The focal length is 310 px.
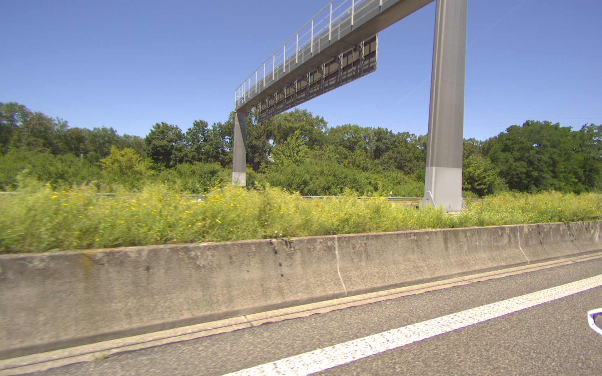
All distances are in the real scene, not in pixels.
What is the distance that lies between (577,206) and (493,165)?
52609mm

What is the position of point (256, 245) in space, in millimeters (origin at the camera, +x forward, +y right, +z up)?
(4014, -612, -686)

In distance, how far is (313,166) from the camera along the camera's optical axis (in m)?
32.6

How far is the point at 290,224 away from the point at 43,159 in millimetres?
27282

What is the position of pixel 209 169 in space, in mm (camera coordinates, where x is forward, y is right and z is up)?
(27127, -8194, 1735)

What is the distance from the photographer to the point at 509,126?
52.3 meters

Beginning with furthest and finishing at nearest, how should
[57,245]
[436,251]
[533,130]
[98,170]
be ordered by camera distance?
[533,130]
[98,170]
[436,251]
[57,245]

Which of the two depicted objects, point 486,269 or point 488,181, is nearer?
point 486,269

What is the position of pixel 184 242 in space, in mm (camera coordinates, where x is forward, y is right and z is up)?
(3612, -1393, -593)

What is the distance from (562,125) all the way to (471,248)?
2616 inches

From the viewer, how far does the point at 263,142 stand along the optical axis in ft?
207

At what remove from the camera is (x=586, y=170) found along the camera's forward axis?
61.9 metres

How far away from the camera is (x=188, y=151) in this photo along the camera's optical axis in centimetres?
6047

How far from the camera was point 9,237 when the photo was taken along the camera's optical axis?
9.77 ft

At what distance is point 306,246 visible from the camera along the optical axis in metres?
4.37

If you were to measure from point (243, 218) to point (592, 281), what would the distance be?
6077 millimetres

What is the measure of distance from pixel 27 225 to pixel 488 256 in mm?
7426

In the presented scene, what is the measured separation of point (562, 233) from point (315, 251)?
7.58 m

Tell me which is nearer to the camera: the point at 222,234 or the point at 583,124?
the point at 222,234

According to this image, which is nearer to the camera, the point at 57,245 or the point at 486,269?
the point at 57,245

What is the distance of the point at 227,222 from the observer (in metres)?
4.23

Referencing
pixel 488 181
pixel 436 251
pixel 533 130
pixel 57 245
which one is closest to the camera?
pixel 57 245

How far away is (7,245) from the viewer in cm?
310
